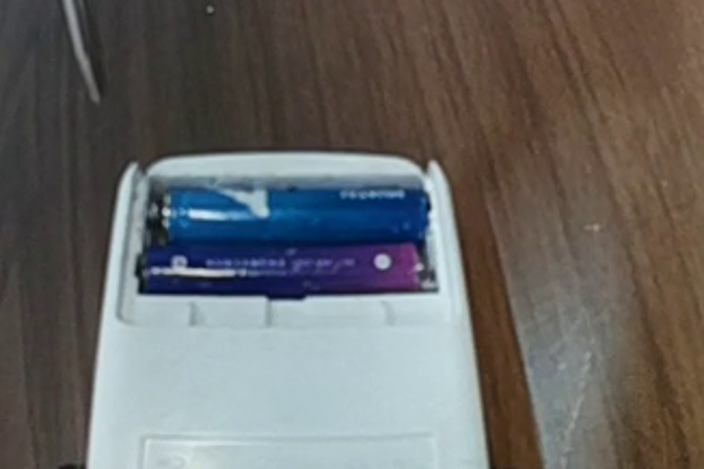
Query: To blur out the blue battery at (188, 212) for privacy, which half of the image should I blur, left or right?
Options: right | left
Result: left
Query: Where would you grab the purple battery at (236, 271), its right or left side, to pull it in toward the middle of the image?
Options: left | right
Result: right
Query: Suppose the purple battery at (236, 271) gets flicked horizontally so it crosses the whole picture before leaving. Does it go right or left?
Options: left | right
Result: right
